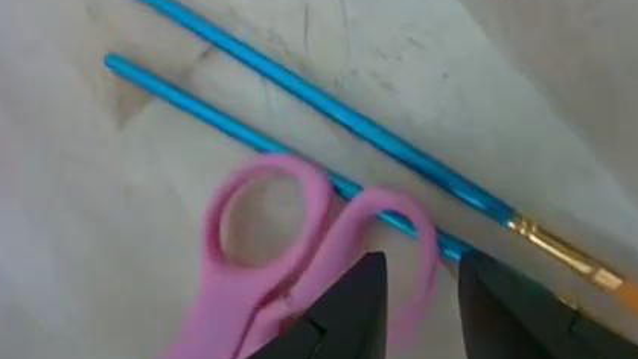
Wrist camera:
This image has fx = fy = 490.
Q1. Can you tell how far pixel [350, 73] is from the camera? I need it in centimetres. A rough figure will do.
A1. Pixel [350, 73] sits about 13 centimetres away.

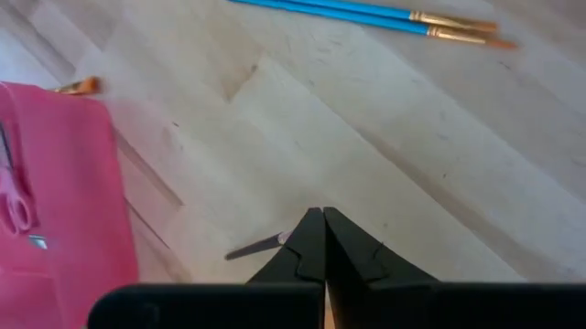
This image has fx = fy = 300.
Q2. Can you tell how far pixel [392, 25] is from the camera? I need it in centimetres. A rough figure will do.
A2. Pixel [392, 25] sits about 16 centimetres away.

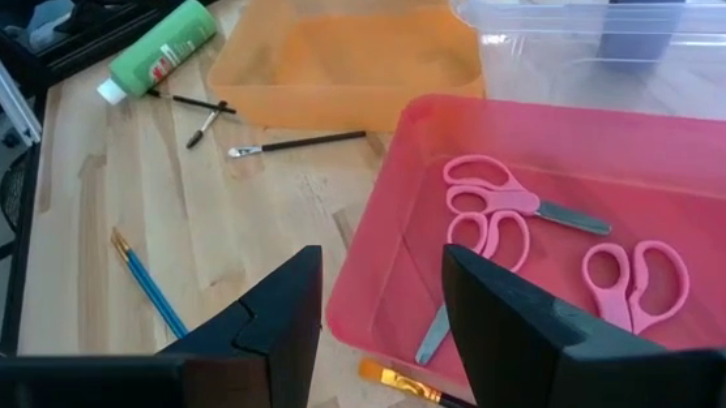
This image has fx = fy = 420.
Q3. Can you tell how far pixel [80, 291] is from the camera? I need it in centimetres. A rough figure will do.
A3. Pixel [80, 291] sits about 40 centimetres away.

